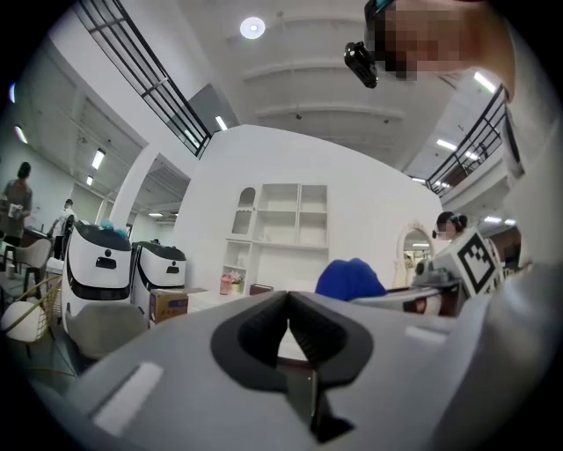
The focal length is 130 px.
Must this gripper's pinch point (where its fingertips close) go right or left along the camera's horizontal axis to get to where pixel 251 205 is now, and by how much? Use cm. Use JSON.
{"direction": "left", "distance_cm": 36.7}

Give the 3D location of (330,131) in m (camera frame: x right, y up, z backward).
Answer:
(1.684, 3.542, -4.305)

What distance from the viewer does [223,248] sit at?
4.927 ft

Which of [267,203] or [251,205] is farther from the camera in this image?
[267,203]

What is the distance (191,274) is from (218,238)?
0.632 meters

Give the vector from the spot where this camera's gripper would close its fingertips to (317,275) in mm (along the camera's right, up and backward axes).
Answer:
(300, -449, -1137)

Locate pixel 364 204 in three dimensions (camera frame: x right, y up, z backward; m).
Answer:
(0.905, 0.229, -1.390)

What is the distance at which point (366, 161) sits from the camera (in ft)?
5.193

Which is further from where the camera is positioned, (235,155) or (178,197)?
(178,197)

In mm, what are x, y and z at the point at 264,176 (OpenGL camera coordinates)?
(-296, 657, -1737)

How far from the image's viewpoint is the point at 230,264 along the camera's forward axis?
1284mm

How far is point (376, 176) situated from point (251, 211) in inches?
64.30

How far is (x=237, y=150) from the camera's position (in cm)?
206.6

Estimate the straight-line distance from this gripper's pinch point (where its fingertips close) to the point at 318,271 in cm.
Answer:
126.0

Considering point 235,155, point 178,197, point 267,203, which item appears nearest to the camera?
point 267,203

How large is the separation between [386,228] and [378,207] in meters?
0.263

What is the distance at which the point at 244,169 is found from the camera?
1.852 meters

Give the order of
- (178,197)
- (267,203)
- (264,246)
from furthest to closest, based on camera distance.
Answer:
(178,197) > (267,203) > (264,246)

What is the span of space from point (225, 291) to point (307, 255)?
849 millimetres

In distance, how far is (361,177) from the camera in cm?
150.8

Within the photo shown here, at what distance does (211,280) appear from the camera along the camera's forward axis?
1394mm

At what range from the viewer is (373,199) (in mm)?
1395

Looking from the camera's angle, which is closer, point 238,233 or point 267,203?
point 238,233

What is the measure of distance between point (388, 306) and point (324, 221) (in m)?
1.313

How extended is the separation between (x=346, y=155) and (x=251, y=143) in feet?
5.176

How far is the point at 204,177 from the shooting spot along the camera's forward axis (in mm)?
2006

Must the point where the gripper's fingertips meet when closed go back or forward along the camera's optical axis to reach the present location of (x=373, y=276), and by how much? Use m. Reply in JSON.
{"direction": "forward", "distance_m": 0.032}
